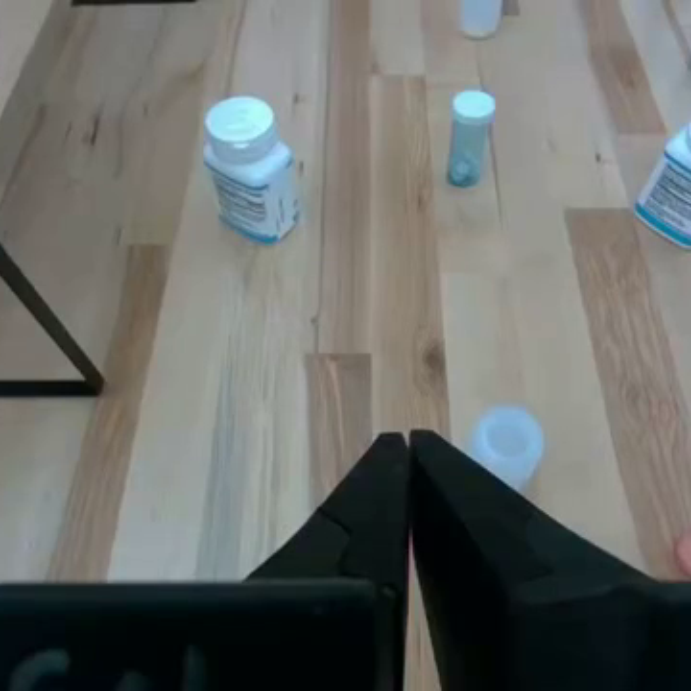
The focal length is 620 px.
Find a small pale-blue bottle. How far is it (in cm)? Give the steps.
Location: (471, 102)
Edges: (466, 187), (475, 92)
Apparent size = √((475 − 466)² + (187 − 92)²) = 95 px
Actual size ≈ 6.4 cm
Distance = focal length × actual size / apparent size = 620 × 6.4 / 95 = 41.8 cm
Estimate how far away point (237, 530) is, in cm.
31.6
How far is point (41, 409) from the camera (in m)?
0.353
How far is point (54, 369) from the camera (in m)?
0.366
